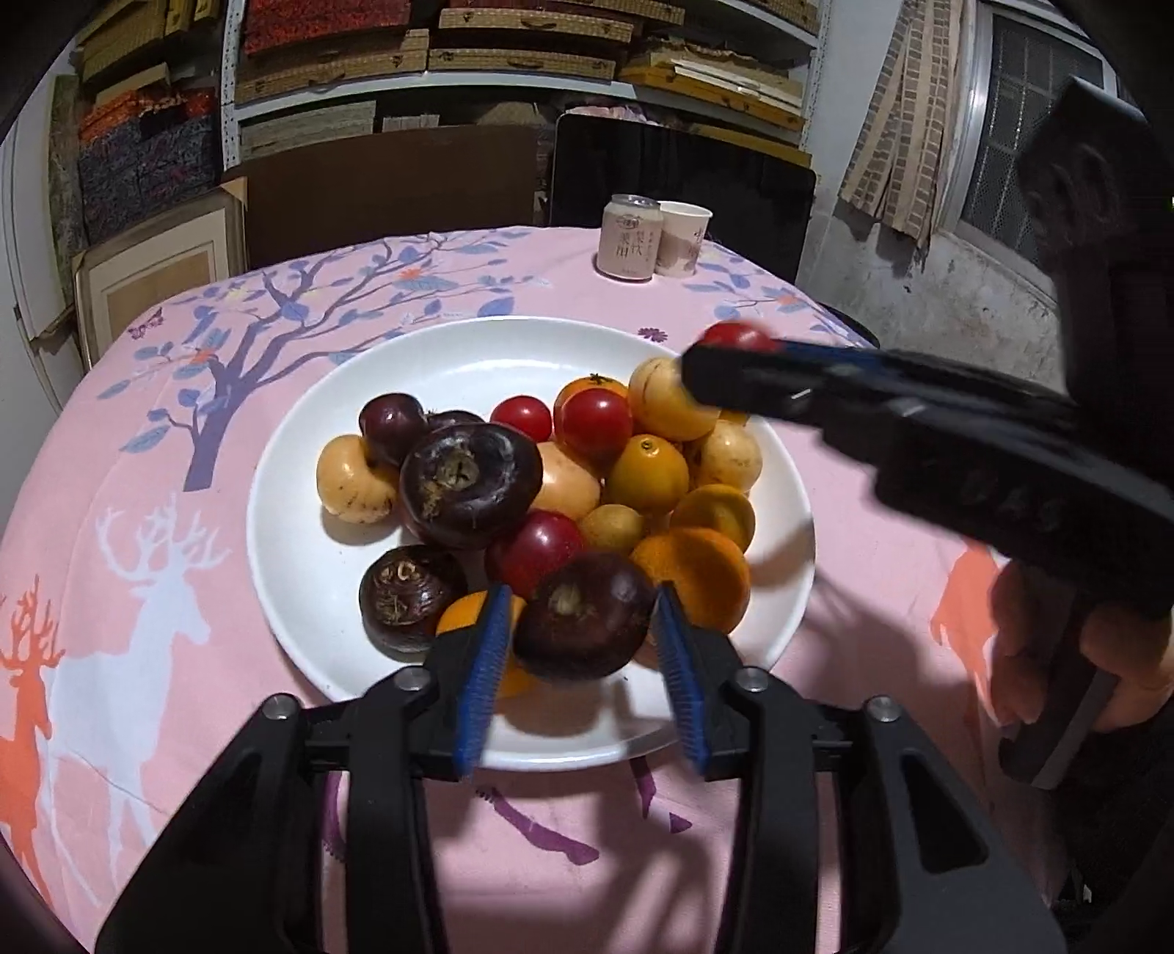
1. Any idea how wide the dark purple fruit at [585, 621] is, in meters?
It measures about 0.032 m.
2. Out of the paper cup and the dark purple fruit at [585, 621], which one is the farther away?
That would be the paper cup.
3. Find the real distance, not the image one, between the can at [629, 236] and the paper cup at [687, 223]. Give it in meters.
approx 0.076 m
